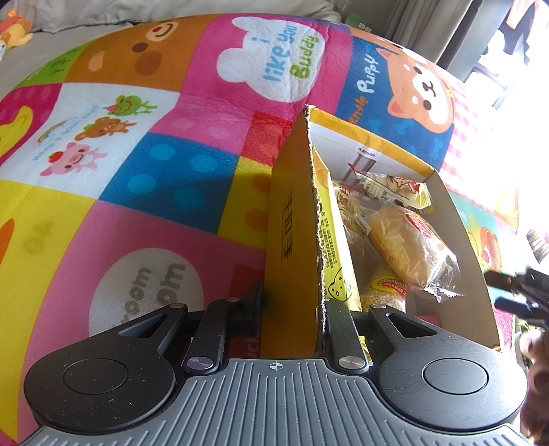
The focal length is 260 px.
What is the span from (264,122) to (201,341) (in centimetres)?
27.5

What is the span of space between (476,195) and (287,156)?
1.406 feet

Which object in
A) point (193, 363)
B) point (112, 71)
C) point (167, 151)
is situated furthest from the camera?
point (112, 71)

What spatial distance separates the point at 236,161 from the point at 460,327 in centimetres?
24.3

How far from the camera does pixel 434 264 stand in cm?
14.4

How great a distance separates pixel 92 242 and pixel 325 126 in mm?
196

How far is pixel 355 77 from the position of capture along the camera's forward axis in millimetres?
289

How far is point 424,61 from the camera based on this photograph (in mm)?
331

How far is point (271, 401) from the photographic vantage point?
4.6 cm

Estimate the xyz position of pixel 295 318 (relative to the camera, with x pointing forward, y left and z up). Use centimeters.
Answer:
(9.9, -0.7, -3.6)

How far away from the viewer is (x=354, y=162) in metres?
0.222

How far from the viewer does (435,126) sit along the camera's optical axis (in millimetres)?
320

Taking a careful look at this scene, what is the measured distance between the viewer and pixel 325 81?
11.33 inches

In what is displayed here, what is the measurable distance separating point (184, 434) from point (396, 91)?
1.317ft

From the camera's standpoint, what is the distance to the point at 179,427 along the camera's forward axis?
0.121ft

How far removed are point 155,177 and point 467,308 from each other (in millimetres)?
269

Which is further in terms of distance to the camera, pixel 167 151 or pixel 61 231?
pixel 167 151

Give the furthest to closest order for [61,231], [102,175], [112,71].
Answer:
[112,71] > [102,175] > [61,231]

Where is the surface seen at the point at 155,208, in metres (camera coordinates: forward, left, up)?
(0.173, 0.091, 0.015)

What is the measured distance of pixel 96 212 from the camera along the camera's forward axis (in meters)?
0.153

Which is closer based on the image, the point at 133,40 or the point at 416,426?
the point at 416,426

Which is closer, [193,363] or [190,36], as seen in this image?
[193,363]

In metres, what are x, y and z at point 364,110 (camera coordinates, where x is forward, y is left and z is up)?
(0.307, -0.115, 0.160)
